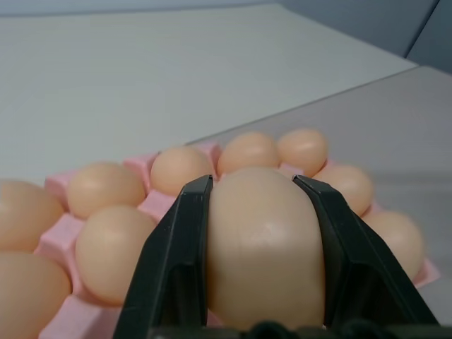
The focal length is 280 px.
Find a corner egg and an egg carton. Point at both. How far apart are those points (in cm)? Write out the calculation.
Corner egg: pixel (106, 183), depth ≈ 14.3 cm
Egg carton: pixel (83, 317), depth ≈ 10.7 cm
Difference across the image ≈ 5.1 cm
Depth difference = 14.3 − 10.7 = 3.6 cm
Straight-line distance = √(difference across the image² + depth difference²) = √(5.1² + 3.6²) = 6.2 cm
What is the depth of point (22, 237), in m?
0.129
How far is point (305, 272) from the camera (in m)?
0.068
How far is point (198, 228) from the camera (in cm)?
6.6
